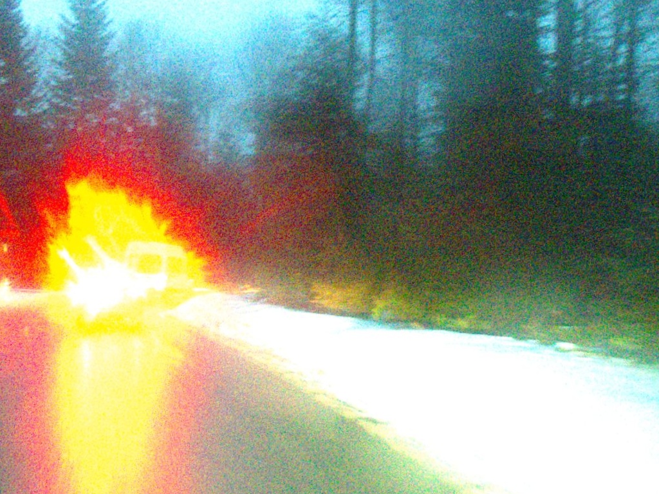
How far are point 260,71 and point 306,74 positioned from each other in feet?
10.5

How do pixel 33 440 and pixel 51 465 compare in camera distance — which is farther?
pixel 33 440

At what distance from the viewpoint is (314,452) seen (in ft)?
28.5

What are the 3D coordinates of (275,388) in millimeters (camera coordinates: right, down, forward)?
(-688, 1714, 13109)

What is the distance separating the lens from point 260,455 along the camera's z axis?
8.37 meters

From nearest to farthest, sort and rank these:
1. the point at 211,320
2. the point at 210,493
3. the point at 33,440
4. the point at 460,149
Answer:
the point at 210,493
the point at 33,440
the point at 460,149
the point at 211,320

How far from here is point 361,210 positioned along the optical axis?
34.4 m

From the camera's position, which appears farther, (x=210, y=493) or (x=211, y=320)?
(x=211, y=320)

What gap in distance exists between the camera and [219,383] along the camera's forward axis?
44.5 feet

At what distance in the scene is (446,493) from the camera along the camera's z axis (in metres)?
7.06

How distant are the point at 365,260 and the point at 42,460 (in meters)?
18.8

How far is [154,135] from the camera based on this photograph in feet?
241

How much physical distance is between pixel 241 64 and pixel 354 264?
1331 cm

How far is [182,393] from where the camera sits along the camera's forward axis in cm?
1252

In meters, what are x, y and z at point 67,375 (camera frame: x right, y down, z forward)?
(-3.62, 1.70, 14.25)

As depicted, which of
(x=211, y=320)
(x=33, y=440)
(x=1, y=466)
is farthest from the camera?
(x=211, y=320)

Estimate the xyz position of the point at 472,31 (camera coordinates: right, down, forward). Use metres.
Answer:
(2.90, -4.18, 21.29)

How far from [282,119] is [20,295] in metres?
17.5

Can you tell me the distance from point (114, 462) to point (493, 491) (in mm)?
2938

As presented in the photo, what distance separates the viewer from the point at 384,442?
9.15 metres

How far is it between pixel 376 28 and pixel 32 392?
1138cm

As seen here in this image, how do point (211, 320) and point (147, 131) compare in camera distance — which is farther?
point (147, 131)

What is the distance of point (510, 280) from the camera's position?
20.4m
